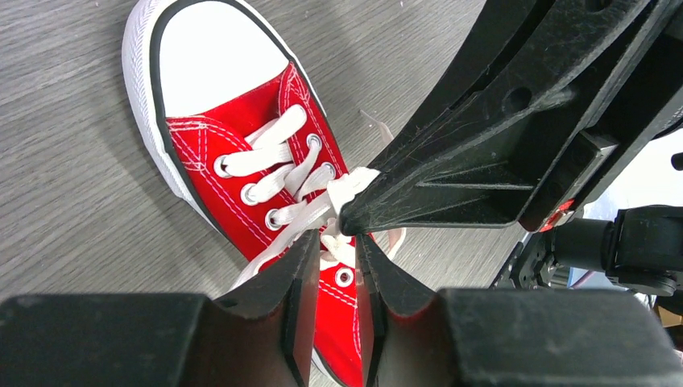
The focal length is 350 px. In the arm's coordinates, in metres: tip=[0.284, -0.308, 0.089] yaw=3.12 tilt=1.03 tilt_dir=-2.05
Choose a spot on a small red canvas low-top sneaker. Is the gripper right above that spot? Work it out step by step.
Small red canvas low-top sneaker: pixel (240, 143)
Where the gripper would land: (261, 225)
Error right in the picture ≈ -0.032 m
Error up in the picture ≈ 0.040 m
Picture right, in the arm's axes = (cos(yaw), sin(yaw)) = (cos(3.12), sin(3.12)) = (-1.000, 0.022)
Picture up, in the arm's axes = (-sin(yaw), cos(yaw)) = (-0.022, -1.000)
Move = error right · picture right + error up · picture up = -0.032 · (-1.000, 0.022) + 0.040 · (-0.022, -1.000) = (0.031, -0.041) m
New position = tip + move = (0.284, -0.308) + (0.031, -0.041) = (0.315, -0.349) m
Distance to move = √(0.031² + (-0.041)²) = 0.051 m
Lined up (within 0.02 m)? 0.051 ≥ 0.02, so no
